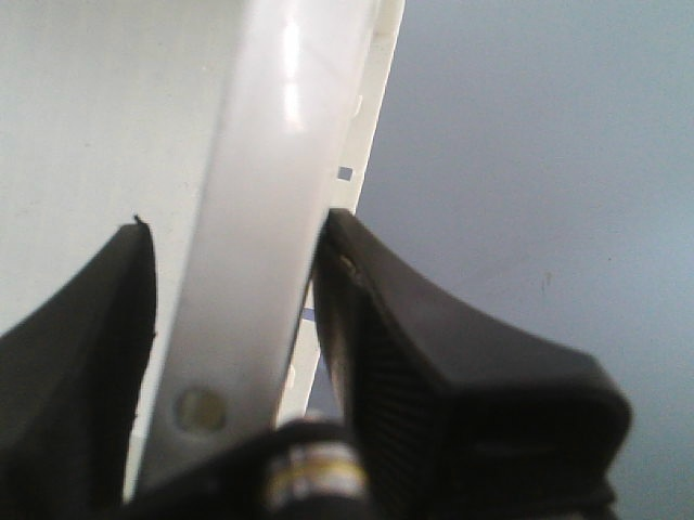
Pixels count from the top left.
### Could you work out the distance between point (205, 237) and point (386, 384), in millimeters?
About 36 mm, straight-line.

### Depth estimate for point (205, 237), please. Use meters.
Its depth is about 0.085 m.

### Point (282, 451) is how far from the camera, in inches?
Point (282, 451) sits about 2.3 in away.

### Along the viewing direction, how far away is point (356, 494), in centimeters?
I'd estimate 5.5 cm.

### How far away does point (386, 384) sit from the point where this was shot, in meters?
Estimated at 0.078 m.

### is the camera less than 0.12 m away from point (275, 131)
yep

